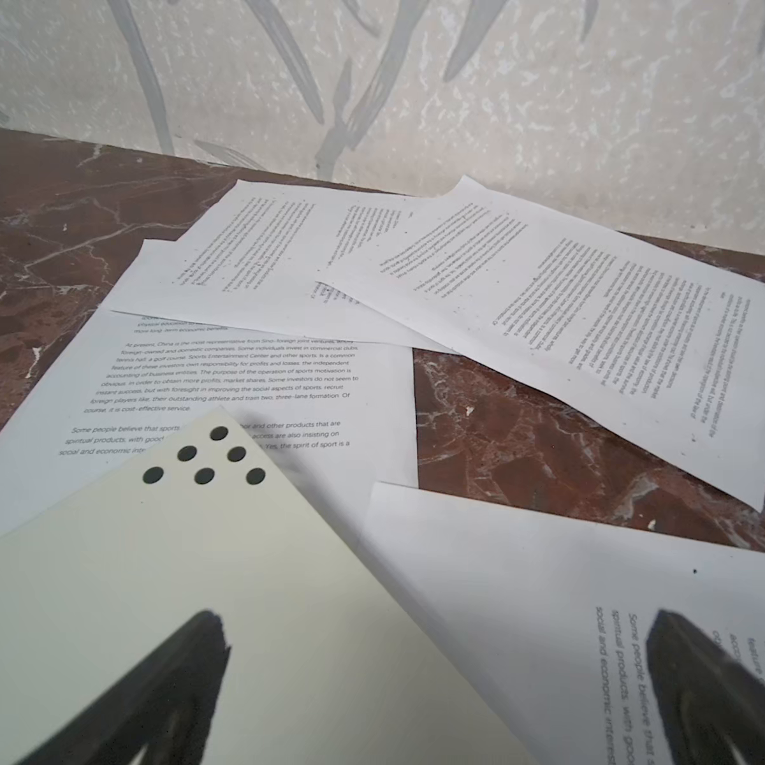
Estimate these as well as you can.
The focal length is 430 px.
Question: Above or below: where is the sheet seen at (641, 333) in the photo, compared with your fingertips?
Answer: above

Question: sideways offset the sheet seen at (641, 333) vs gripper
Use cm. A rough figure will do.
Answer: 14 cm right

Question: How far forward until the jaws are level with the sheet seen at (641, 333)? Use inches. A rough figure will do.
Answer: 8 in

